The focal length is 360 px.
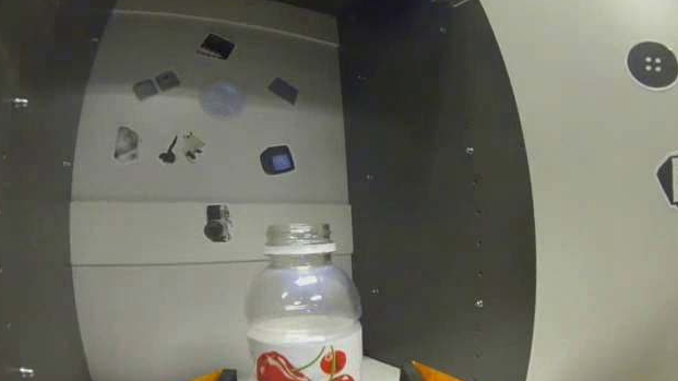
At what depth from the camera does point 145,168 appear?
1.139 feet

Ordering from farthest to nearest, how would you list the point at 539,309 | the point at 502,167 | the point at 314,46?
the point at 314,46
the point at 502,167
the point at 539,309

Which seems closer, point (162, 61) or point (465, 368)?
point (465, 368)

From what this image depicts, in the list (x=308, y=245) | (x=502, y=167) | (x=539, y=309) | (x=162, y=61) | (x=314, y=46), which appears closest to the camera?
(x=308, y=245)

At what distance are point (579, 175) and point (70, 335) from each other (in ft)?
1.516

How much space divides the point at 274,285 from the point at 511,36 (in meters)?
0.304

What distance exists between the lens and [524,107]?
259 millimetres

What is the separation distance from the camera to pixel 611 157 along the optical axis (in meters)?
0.192

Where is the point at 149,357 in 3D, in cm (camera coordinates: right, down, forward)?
(-20.7, 20.6, 30.0)

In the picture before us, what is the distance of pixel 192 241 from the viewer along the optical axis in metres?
0.349

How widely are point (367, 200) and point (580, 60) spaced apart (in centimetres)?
31.0

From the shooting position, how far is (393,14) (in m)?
0.415

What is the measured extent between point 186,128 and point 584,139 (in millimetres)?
402

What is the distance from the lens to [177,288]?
0.331 metres

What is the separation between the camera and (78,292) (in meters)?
0.275

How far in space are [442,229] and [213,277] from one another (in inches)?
9.86

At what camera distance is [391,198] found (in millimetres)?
405

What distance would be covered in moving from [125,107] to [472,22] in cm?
39.9

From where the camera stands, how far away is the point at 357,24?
0.484 metres

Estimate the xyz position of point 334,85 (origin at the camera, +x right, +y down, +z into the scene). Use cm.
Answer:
(-0.5, -18.0, 50.7)

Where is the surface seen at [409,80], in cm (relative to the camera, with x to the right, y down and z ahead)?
(8.5, -14.8, 38.9)

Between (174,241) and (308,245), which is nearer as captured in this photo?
(308,245)
